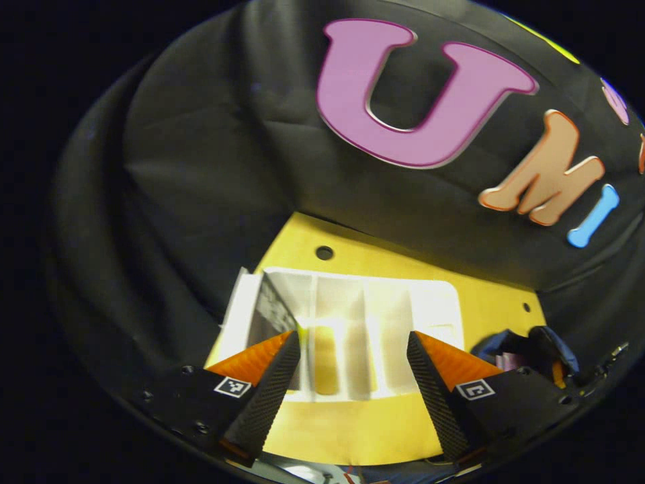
distance camera to the surface at (523,154): 9.7 inches
farther one between the surface at (439,392) and the surface at (349,264): the surface at (349,264)
measured depth of the surface at (517,325): 18.9 inches
farther-by the surface at (344,243) vs the surface at (422,370): 24.0 inches
the surface at (502,353) distance to camera: 15.5 inches
